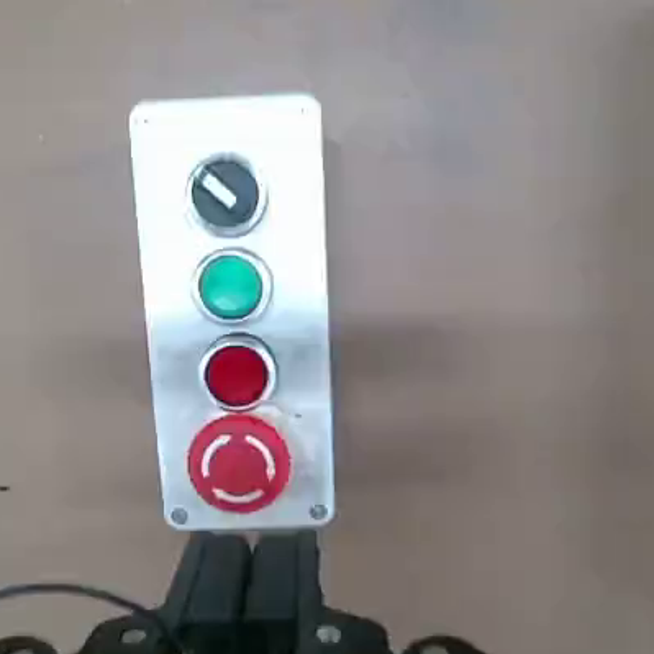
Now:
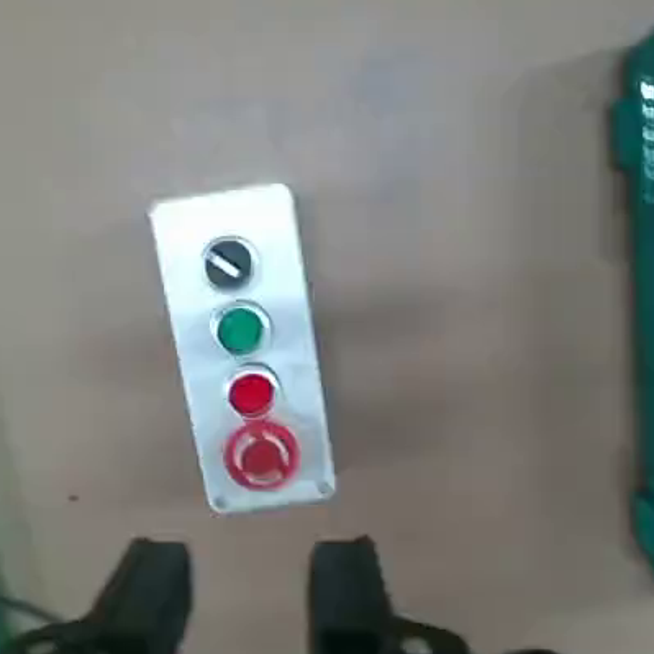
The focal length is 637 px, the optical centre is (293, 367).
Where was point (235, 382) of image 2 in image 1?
[215, 356]
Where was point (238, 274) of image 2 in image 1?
[235, 205]
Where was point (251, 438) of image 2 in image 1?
[228, 437]
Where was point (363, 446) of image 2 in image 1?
[371, 466]
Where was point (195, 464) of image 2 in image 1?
[158, 464]
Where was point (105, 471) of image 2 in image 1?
[43, 459]
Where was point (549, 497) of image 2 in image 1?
[597, 556]
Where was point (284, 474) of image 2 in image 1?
[267, 490]
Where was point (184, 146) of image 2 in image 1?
[189, 54]
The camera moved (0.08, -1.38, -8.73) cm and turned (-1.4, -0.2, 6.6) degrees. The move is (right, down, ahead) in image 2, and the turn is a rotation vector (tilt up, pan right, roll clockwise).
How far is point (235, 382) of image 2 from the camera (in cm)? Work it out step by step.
In image 1: (215, 356)
Lens distortion: small
Without the rotation = (215, 356) rotated by (1.4, 0.2, -6.6) degrees = (216, 349)
Disparity in y = 349 - 382 = -33 px
Pixels from centre = 349 - 367 = -18 px
Depth = (focal length · move down - pixels from centre · move ahead) / disparity = (637 · (-1.38) - (-18) · (-8.73)) / (-33) = (-879.06 - 157.14) / (-33) = -1036.2 / (-33) = 31.4 cm
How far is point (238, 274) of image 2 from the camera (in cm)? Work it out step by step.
In image 1: (235, 205)
Lens distortion: small
Without the rotation = (235, 205) rotated by (1.4, 0.2, -6.6) degrees = (218, 196)
Disparity in y = 196 - 274 = -78 px
Pixels from centre = 196 - 367 = -171 px
Depth = (focal length · move down - pixels from centre · move ahead) / disparity = (637 · (-1.38) - (-171) · (-8.73)) / (-78) = (-879.06 - 1492.83) / (-78) = -2371.89 / (-78) = 30.4 cm
